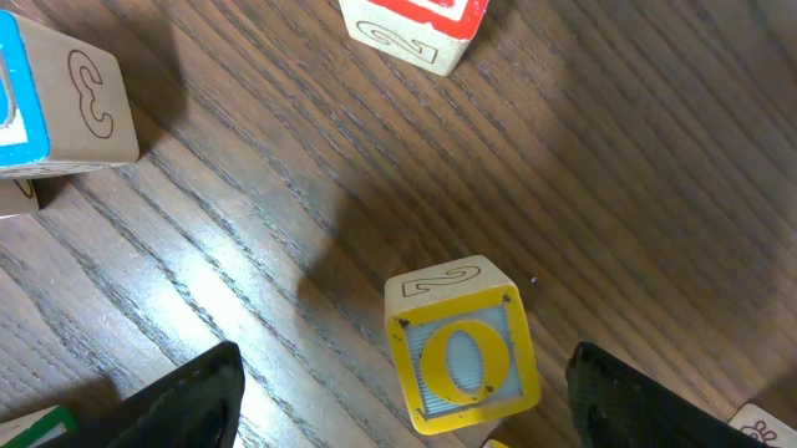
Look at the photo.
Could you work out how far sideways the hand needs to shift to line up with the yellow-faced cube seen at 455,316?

13 millimetres to the right

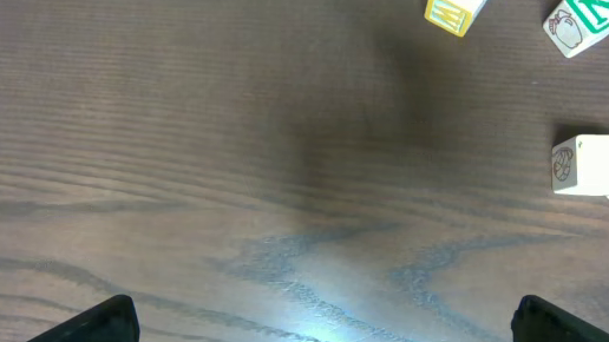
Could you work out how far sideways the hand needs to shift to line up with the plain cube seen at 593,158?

149 millimetres to the right

